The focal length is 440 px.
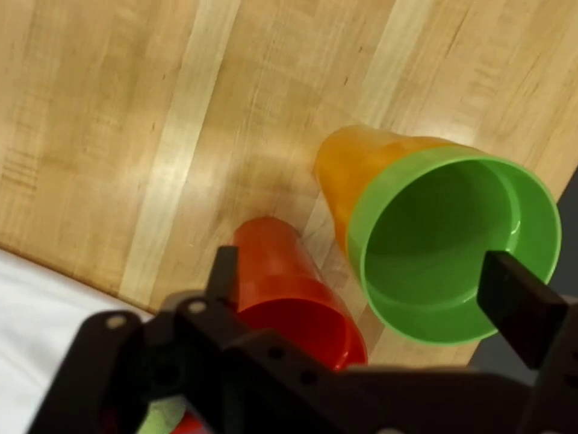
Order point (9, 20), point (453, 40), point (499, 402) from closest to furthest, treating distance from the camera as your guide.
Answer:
point (499, 402), point (9, 20), point (453, 40)

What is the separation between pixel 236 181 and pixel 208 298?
0.237 meters

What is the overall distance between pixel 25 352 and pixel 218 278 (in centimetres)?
33.4

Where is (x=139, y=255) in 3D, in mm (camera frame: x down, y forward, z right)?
(31, 360, -122)

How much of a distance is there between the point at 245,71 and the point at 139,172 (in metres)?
0.112

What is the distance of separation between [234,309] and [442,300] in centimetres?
15.6

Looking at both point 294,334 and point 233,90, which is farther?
point 233,90

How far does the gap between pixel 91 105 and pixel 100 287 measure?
14.9 cm

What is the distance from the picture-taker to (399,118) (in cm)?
35.4

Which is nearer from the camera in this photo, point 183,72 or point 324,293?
point 324,293

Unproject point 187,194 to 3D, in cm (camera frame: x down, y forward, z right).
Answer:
(-1.8, 34.9, -8.1)

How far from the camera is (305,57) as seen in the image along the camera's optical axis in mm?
325

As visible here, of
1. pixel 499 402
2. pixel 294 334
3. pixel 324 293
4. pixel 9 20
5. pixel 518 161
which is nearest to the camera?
pixel 499 402

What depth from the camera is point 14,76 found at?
1.018 ft

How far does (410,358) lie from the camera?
0.419 metres

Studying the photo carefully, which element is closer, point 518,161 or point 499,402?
point 499,402

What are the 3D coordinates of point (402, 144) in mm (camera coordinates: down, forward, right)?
(-39, 235, 60)

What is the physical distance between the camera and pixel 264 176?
13.78 inches

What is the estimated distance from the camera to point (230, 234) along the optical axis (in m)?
0.362

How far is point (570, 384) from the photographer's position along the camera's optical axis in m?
0.085

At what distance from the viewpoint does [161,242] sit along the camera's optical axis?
35.9 cm

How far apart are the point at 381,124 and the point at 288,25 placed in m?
0.104

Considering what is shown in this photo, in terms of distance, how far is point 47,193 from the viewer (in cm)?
33.9
